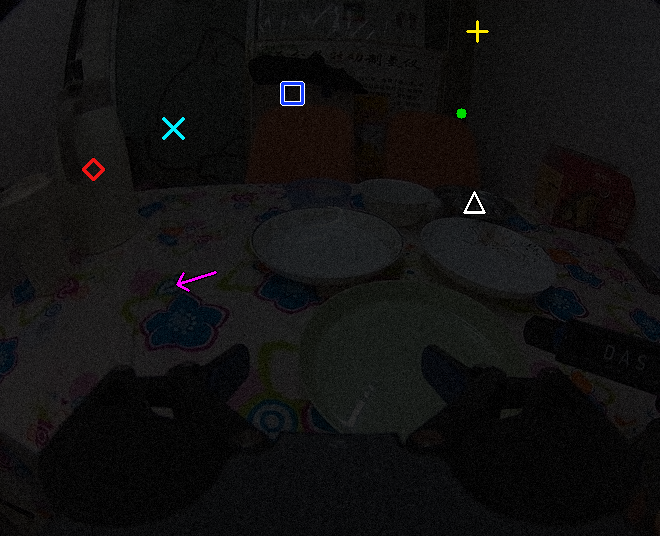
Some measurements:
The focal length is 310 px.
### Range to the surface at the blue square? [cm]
110.0

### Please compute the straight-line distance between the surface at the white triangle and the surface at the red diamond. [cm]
60.1

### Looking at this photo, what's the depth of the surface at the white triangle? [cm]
48.9

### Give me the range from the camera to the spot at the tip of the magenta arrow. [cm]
30.3

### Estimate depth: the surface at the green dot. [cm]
132.2

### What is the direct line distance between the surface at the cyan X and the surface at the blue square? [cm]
73.7

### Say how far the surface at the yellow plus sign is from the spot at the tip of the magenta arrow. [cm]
163.6

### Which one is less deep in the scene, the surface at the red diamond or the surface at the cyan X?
surface at the red diamond

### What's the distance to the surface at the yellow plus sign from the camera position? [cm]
103.3

